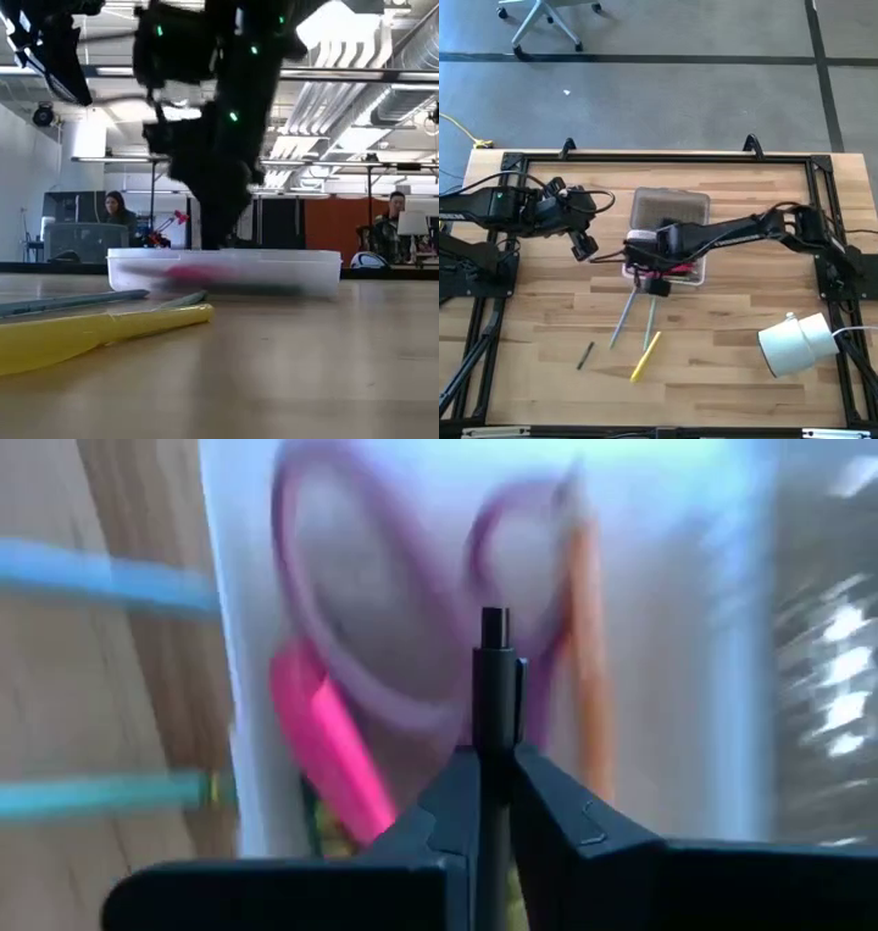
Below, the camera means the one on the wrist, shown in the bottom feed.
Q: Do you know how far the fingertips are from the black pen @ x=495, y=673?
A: 0.024m
